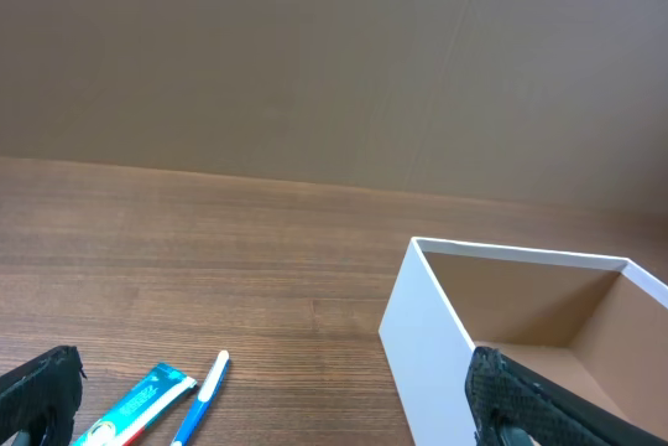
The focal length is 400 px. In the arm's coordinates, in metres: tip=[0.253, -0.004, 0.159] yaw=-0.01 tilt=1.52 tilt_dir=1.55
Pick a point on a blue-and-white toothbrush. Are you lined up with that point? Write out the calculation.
Blue-and-white toothbrush: at (210, 385)
Going straight down, the gripper lands: below the picture
Offset right in the picture ≈ -0.024 m
Offset up in the picture ≈ 0.119 m
Picture right, in the arm's axes = (cos(yaw), sin(yaw)) = (cos(-0.01), sin(-0.01)) = (1.000, -0.010)
Picture up, in the arm's axes = (-sin(yaw), cos(yaw)) = (0.010, 1.000)
Move = offset right × picture right + offset up × picture up = -0.024 × (1.000, -0.010) + 0.119 × (0.010, 1.000) = (-0.023, 0.119) m
New position = tip + move = (0.253, -0.004) + (-0.023, 0.119) = (0.230, 0.115) m
Length of the move = √((-0.023)² + 0.119²) = 0.121 m
Lined up (within 0.02 m)? 0.121 ≥ 0.02, so no
